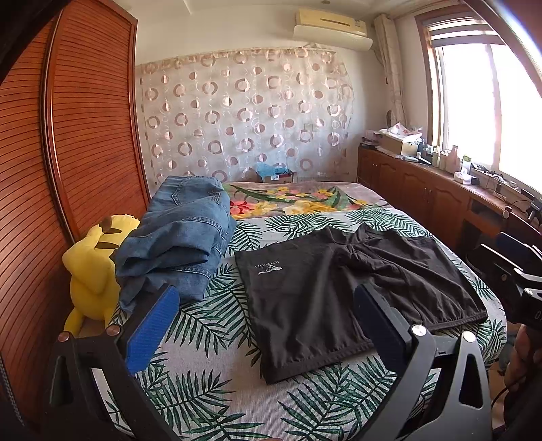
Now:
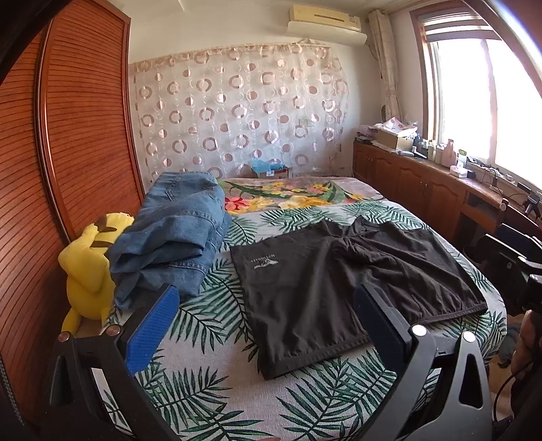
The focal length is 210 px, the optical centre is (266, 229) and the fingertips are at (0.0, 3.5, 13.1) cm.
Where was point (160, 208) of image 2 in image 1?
[166, 213]
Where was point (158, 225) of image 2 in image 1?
[164, 230]
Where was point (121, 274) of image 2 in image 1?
[126, 277]
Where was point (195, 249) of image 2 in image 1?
[201, 254]
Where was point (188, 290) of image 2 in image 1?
[193, 295]
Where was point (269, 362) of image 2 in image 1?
[271, 367]
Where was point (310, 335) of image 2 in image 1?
[312, 342]
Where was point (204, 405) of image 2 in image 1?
[207, 407]
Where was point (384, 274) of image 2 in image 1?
[386, 282]
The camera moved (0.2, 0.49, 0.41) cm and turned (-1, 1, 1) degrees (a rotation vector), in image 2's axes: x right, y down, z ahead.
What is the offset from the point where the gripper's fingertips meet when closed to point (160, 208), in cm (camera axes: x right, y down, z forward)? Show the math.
Same point in image 1: (166, 213)
Lens distortion: small
With the camera's turn undone = (166, 213) rotated by (1, -1, -1) degrees = (161, 211)
Disparity in y = 211 - 208 = 3 px, too small to triangulate
Depth by eye ≈ 28.9 cm
Right of the camera ≈ -16.1 cm
Down from the camera ≈ -3.1 cm
From the fingertips = (right, down, depth) - fingertips = (-16.1, -3.1, 28.9) - (0.0, 3.5, 13.1) = (-16.1, -6.6, 15.8) cm
Between the fingers? no
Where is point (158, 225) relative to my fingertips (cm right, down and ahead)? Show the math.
Same point in image 1: (164, 230)
Lens distortion: small
With the camera's turn undone = (164, 230) rotated by (1, -1, -1) degrees = (159, 228)
Disparity in y = 228 - 225 = 3 px, too small to triangulate
Depth by eye ≈ 24.5 cm
Right of the camera ≈ -13.9 cm
Down from the camera ≈ -0.5 cm
From the fingertips = (right, down, depth) - fingertips = (-13.9, -0.5, 24.5) - (0.0, 3.5, 13.1) = (-13.9, -4.0, 11.4) cm
Between the fingers? no
